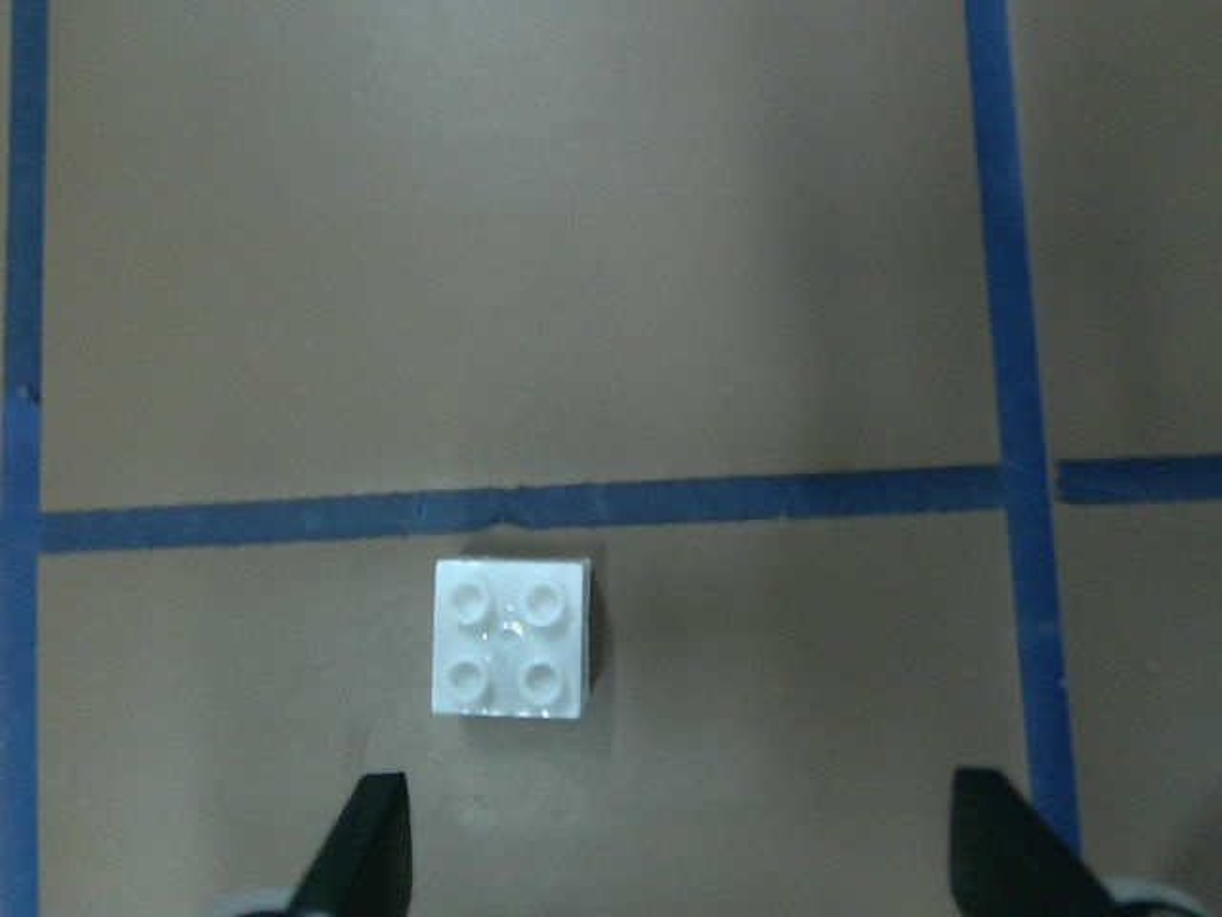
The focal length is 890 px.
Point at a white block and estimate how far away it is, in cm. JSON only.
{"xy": [510, 619], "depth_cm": 19.5}
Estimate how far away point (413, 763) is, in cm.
21.4
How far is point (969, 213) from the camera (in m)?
0.212
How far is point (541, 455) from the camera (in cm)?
21.6
